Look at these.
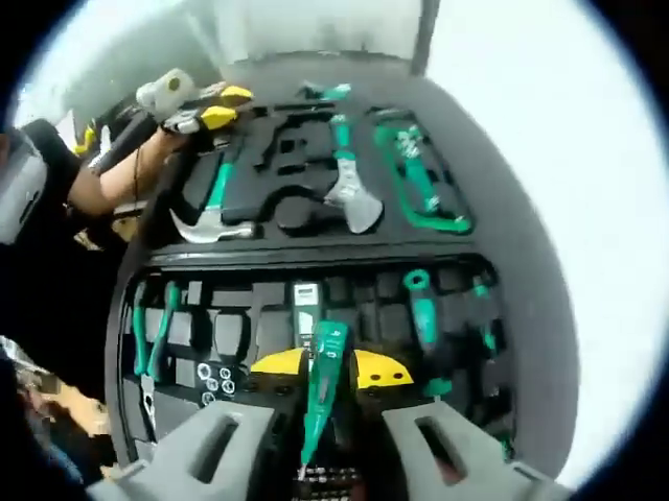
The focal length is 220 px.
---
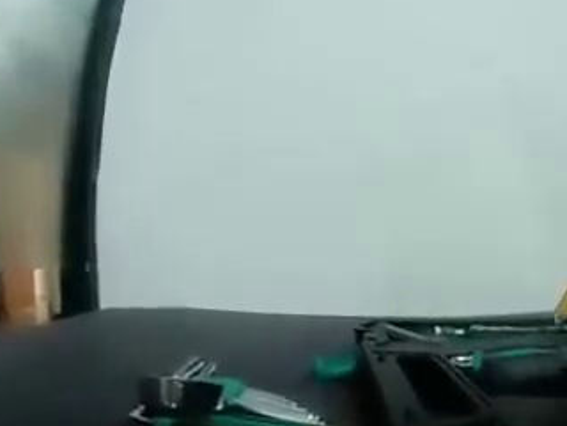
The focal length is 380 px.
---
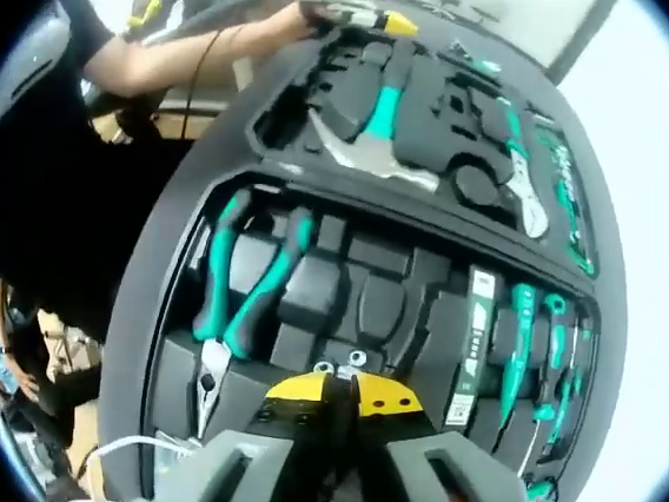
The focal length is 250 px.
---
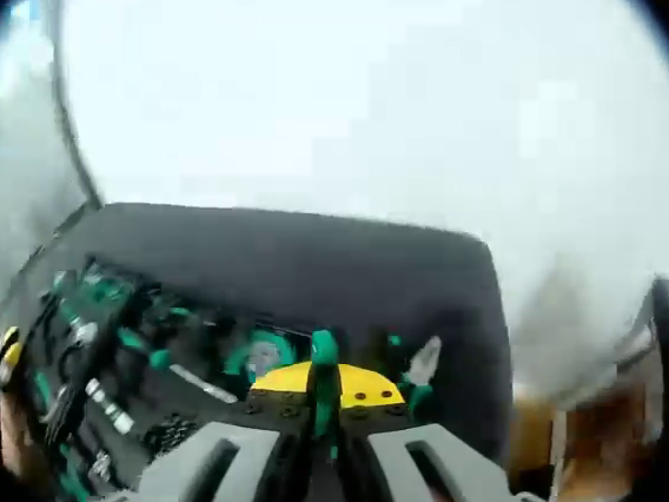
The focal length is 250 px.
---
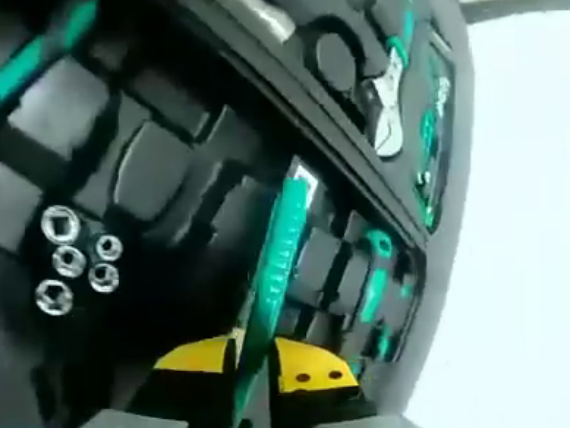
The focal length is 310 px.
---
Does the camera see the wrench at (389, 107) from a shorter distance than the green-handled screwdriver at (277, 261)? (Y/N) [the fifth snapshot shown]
N

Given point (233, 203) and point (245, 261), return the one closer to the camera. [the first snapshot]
point (245, 261)

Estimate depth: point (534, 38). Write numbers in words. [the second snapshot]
sixty-two centimetres

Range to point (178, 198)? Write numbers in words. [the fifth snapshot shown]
twelve centimetres

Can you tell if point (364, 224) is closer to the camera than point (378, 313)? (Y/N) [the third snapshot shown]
N

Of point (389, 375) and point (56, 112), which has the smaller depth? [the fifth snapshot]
point (56, 112)

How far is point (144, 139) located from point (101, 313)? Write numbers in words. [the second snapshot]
thirty-three centimetres

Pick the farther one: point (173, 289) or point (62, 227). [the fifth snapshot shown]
point (173, 289)

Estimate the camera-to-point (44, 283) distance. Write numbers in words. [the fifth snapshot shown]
eight centimetres

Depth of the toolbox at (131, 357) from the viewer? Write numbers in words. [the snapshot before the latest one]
twenty centimetres

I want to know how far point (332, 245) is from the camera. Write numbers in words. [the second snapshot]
sixty-three centimetres

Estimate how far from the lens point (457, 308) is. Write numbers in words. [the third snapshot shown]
thirteen centimetres

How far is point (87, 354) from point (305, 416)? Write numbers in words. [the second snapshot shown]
twenty-five centimetres

